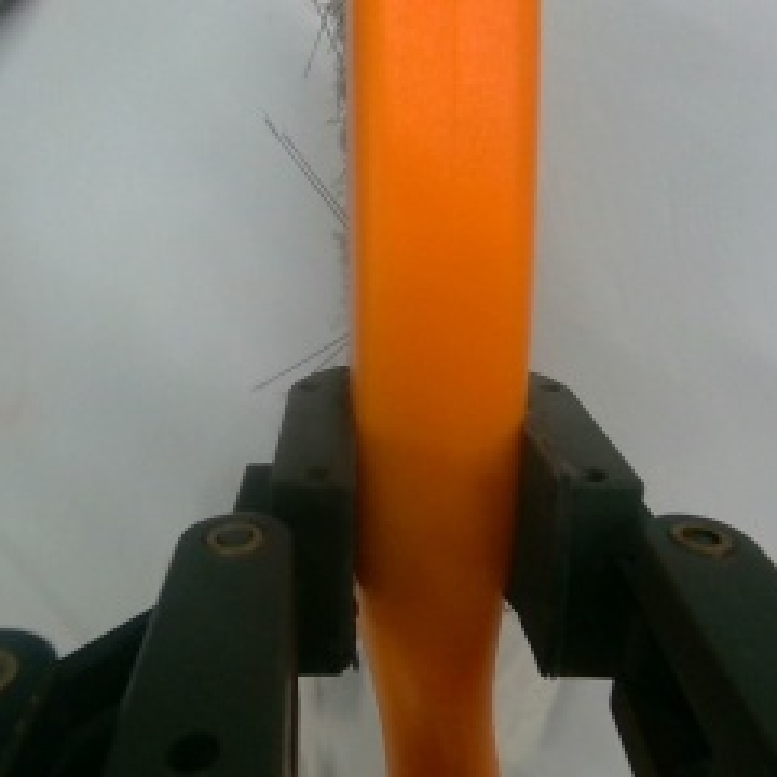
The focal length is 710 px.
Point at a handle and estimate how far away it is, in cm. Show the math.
Pixel: (445, 309)
Edges: (354, 388), (526, 388)
Size in the image = 526 − 354 = 172 px
Real size ≈ 2.1 cm
Distance from the camera = focal length × real size / size in the image = 710 × 2.1 / 172 = 8.7 cm
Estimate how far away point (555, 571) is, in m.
0.077
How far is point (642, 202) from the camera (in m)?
0.163
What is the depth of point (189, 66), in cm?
19.6
